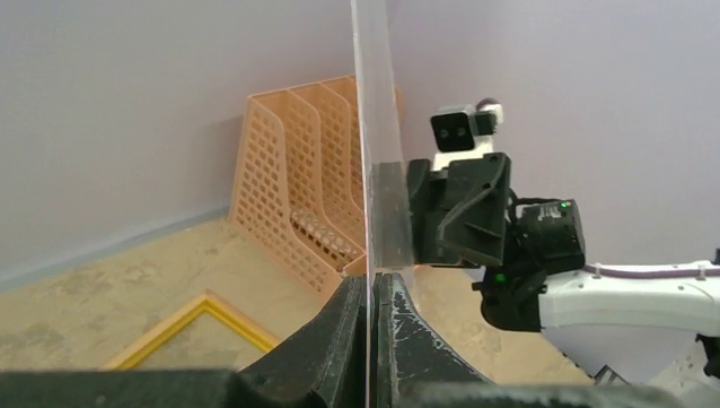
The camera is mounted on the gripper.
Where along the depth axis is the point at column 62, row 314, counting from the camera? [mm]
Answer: around 720 mm
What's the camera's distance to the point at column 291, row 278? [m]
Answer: around 0.880 m
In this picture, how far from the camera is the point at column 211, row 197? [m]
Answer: around 0.946 m
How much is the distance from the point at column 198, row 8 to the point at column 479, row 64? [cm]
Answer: around 49.9 cm
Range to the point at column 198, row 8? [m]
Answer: around 0.704 m
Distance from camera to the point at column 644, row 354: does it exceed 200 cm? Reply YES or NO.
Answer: NO
